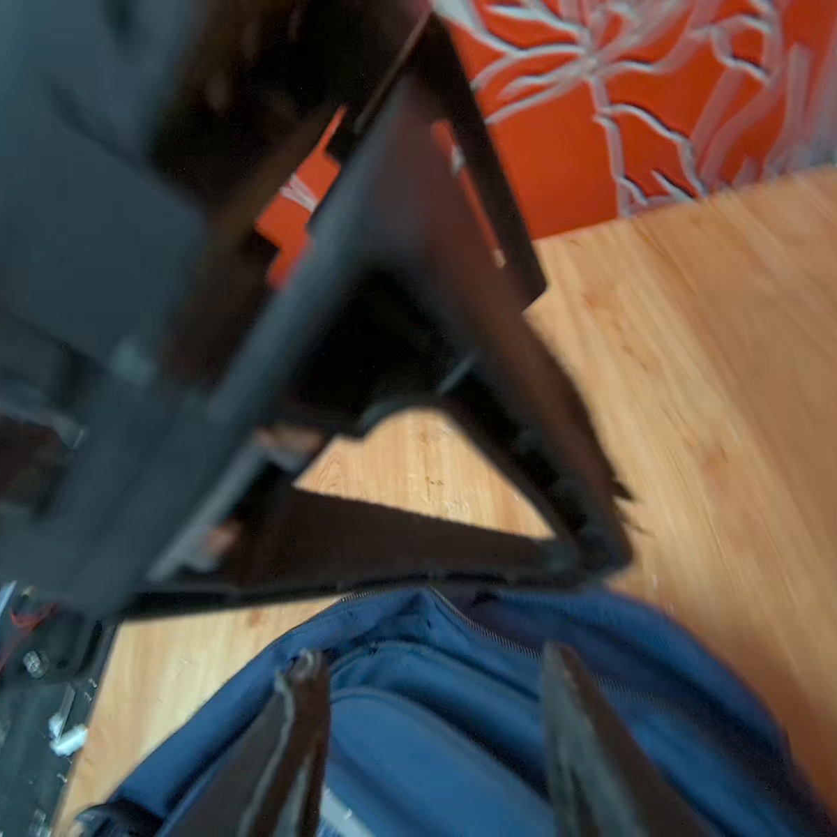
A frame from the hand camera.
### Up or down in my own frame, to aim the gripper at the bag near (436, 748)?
Shift down.

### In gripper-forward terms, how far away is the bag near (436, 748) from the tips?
67 mm ahead.

